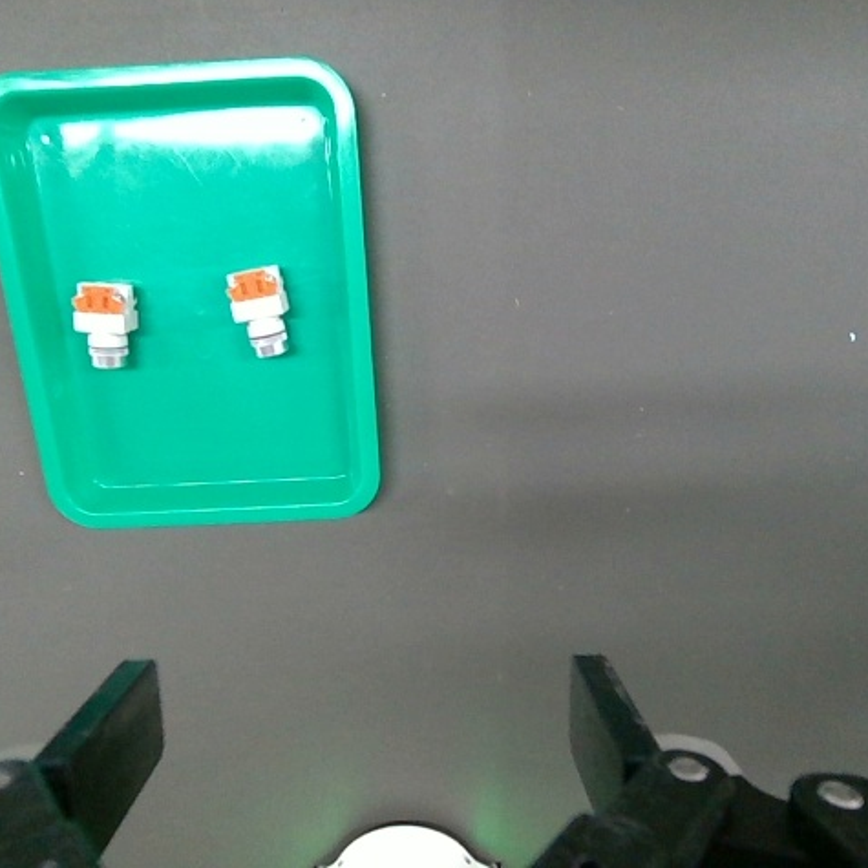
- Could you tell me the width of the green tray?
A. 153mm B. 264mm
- B
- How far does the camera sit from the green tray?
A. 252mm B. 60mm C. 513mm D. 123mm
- C
